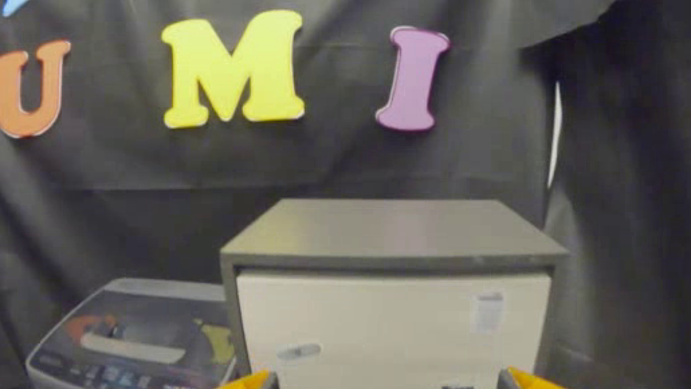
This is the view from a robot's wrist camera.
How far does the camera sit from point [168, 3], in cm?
98.1 centimetres

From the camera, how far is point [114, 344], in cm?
63.3 centimetres

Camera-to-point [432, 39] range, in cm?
103.8 centimetres

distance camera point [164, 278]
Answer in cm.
115.8 centimetres

